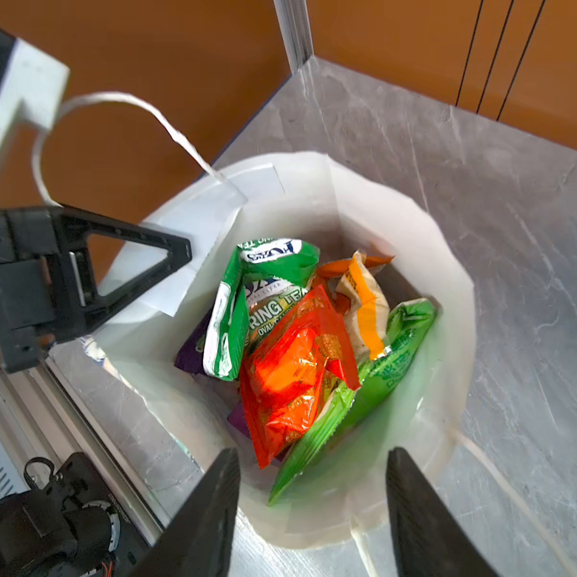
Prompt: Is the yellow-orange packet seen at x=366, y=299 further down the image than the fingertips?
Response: no

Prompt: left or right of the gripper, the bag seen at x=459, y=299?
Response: right

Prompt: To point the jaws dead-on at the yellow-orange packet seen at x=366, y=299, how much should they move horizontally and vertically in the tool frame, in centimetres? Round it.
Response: 4 cm to the right; 3 cm down

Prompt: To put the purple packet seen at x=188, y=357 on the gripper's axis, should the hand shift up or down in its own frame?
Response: down

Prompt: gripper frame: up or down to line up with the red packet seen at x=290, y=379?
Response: down

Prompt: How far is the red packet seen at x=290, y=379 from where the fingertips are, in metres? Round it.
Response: 0.12 m

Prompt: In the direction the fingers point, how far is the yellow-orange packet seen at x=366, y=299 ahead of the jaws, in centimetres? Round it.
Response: 14 cm

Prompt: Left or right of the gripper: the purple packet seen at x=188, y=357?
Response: left

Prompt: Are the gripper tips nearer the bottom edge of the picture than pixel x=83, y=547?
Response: no

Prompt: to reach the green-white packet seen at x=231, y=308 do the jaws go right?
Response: no

